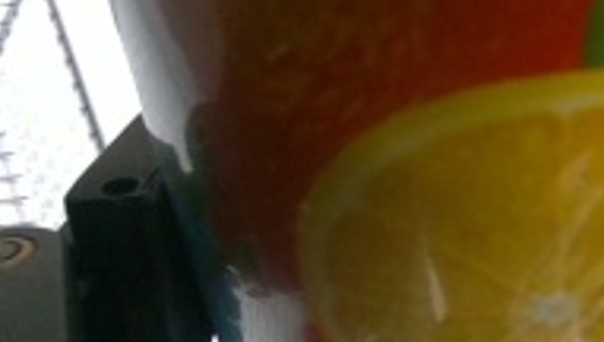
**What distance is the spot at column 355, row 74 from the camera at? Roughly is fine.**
0.05 m

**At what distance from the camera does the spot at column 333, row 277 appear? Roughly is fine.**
0.07 m

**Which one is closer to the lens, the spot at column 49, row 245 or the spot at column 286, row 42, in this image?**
the spot at column 286, row 42

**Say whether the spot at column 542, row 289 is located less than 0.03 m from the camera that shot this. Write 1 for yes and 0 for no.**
0

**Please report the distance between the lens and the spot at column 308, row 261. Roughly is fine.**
0.07 m

